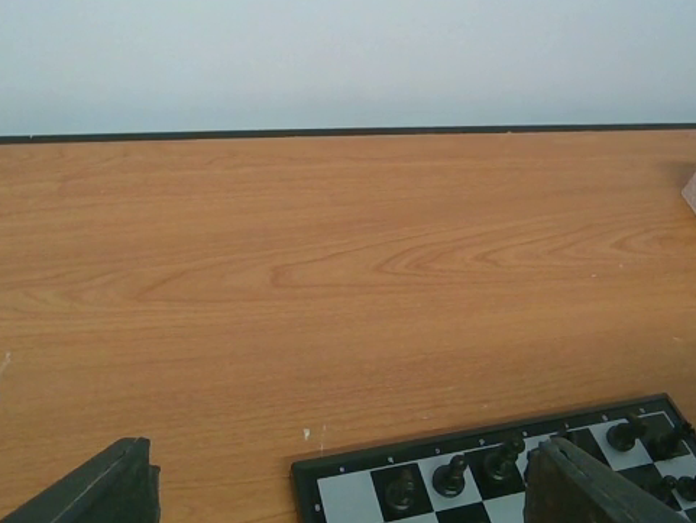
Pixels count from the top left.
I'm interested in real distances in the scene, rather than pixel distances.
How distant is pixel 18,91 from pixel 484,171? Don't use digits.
forty-eight centimetres

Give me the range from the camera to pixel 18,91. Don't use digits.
fifty-five centimetres

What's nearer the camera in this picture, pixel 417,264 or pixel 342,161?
pixel 417,264

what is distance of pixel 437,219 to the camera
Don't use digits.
fifty-five centimetres

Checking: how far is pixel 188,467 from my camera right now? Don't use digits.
thirty-five centimetres

